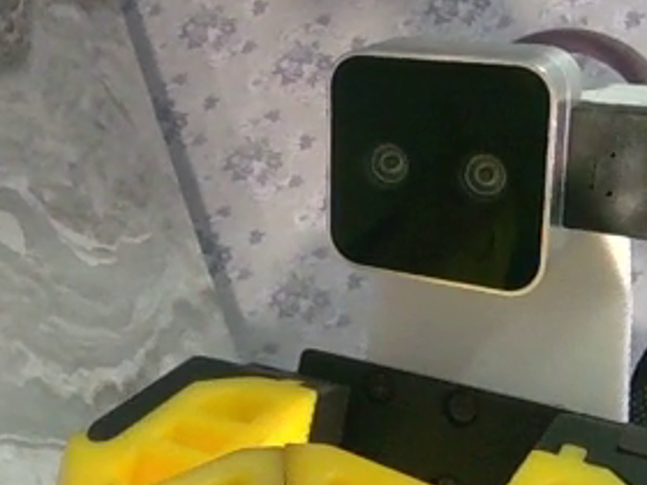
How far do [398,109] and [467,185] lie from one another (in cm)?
1.7

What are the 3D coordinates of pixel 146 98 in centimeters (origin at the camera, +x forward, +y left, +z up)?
(64.2, 12.8, 10.4)

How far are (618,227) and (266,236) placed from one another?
544 millimetres

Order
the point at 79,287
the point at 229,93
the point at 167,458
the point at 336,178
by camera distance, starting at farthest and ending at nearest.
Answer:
the point at 229,93, the point at 79,287, the point at 336,178, the point at 167,458

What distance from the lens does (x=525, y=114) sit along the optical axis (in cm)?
14.2

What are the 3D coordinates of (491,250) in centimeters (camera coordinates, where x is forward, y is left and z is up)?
(15.0, -2.7, -0.1)

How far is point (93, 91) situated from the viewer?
0.56 metres

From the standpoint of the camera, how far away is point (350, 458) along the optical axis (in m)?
0.09

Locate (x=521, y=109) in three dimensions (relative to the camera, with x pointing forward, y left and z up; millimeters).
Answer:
(142, -30, 21)

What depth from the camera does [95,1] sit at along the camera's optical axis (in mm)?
606

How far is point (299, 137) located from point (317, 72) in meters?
0.05

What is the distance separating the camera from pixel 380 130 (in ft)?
0.50

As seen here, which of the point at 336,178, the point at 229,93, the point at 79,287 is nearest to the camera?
the point at 336,178

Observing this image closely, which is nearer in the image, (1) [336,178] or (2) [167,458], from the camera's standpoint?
(2) [167,458]

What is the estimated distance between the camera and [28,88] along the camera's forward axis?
1.597 ft

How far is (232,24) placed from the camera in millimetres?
687

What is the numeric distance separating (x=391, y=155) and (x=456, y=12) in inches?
20.52

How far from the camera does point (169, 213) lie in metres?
0.62

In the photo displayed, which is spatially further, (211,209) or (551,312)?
(211,209)

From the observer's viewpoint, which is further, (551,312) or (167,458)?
(551,312)

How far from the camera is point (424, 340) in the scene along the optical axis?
16.8 cm

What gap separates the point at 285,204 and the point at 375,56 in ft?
1.76

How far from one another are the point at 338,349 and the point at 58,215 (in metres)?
0.27
